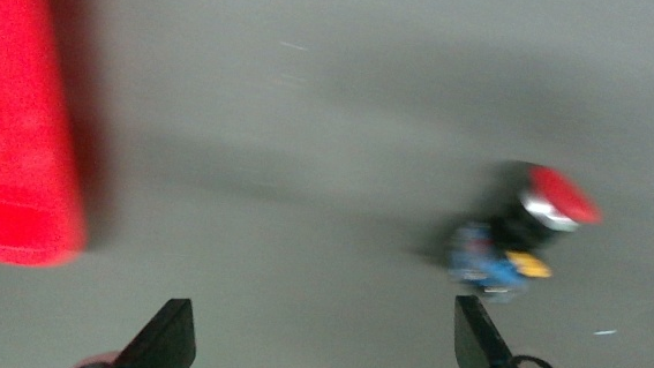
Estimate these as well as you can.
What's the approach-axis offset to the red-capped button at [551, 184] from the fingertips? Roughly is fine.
about 3 inches
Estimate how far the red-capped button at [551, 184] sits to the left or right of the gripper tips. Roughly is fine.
right: 5 inches
